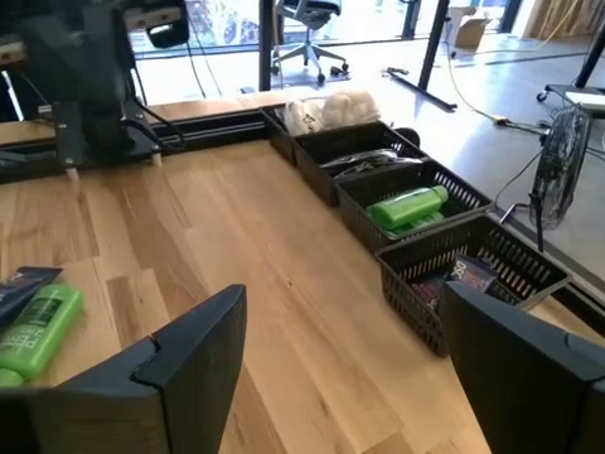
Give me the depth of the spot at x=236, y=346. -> approximately 9.4 centimeters
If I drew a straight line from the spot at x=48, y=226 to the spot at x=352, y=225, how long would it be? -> approximately 34.1 centimeters
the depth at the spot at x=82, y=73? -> approximately 30.8 centimeters
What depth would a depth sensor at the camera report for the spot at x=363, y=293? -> approximately 41.4 centimeters
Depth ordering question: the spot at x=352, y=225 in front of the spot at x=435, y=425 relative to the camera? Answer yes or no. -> no
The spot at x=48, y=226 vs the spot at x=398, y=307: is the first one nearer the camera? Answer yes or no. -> no
